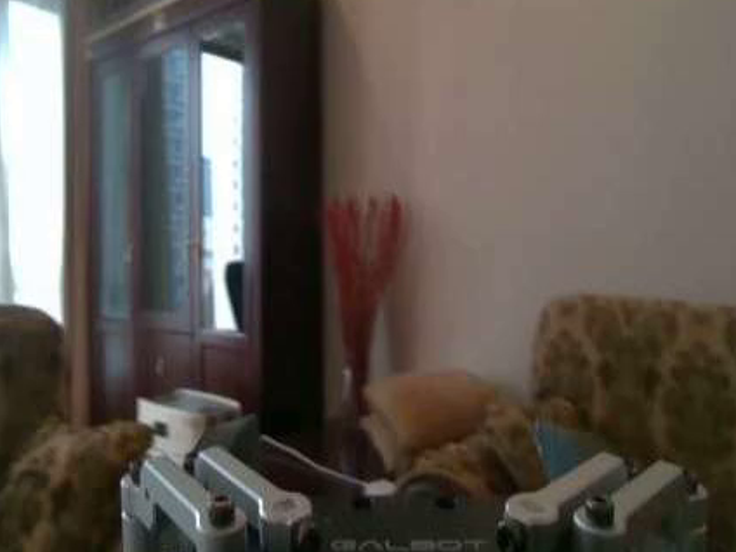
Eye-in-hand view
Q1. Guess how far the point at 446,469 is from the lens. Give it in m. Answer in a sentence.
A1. In camera coordinates, the point at 446,469 has a depth of 1.418 metres.

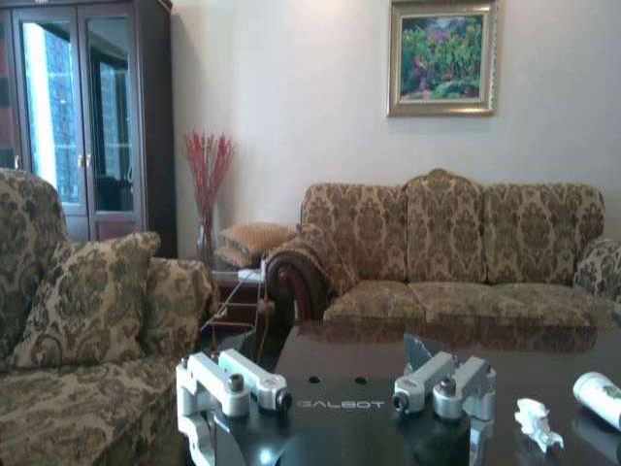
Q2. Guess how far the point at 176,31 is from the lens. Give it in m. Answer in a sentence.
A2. In camera coordinates, the point at 176,31 has a depth of 2.724 metres.

